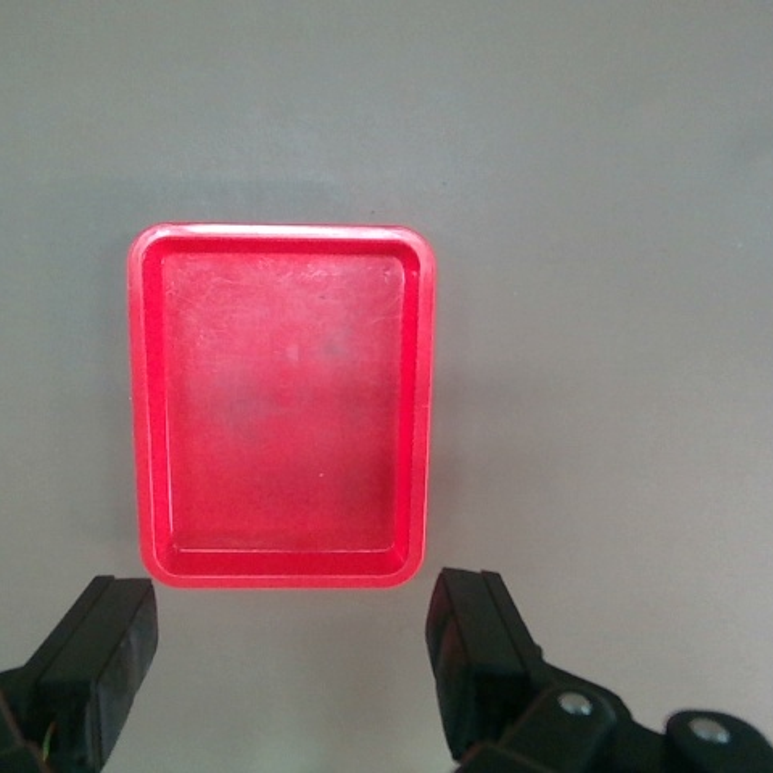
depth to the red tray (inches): 22.5
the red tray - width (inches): 10.3
